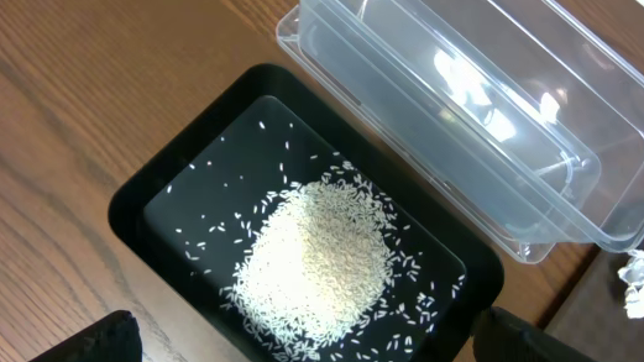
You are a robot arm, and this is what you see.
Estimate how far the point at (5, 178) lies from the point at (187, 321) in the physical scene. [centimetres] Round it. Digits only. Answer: 19
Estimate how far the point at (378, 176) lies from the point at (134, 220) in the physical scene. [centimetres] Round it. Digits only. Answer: 21
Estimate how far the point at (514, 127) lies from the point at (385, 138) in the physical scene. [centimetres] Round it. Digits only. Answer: 13
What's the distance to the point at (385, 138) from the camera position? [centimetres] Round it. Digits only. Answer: 38
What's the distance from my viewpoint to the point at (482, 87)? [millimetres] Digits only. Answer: 405
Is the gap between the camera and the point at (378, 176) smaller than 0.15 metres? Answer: no
